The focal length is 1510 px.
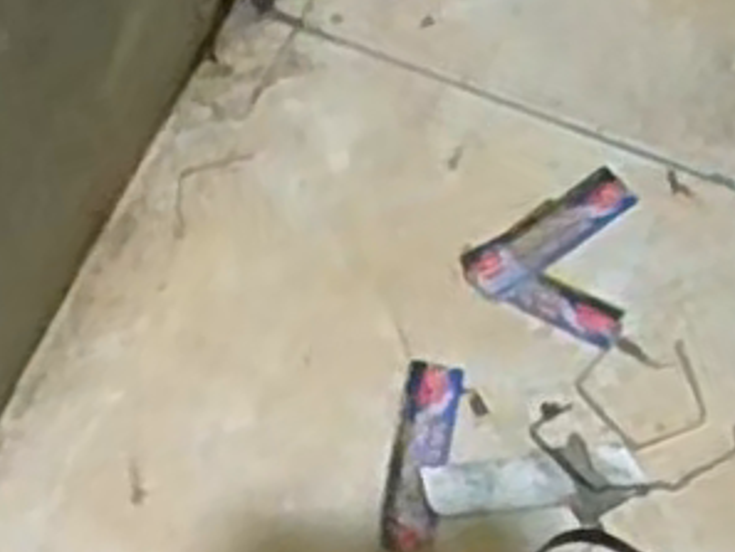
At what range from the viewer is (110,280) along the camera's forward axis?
68.4 centimetres

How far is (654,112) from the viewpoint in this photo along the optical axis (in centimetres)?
79.2

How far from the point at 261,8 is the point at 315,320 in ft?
0.63

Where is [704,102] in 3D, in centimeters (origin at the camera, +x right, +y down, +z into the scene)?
(17.1, -9.0, 79.9)

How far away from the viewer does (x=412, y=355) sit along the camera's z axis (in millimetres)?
686

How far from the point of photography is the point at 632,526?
0.66m

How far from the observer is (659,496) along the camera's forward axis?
67.0 centimetres

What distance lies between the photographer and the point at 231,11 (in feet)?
2.57

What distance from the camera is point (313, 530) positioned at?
63.7 centimetres

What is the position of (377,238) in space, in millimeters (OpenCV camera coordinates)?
(4, -18, 720)

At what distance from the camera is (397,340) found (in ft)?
2.27

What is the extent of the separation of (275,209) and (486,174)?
0.10 metres

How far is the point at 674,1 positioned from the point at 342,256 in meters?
0.25

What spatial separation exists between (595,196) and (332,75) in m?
0.14

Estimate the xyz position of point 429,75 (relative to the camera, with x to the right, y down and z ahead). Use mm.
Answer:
(31, -102, 777)

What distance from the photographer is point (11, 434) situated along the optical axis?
63.6 centimetres
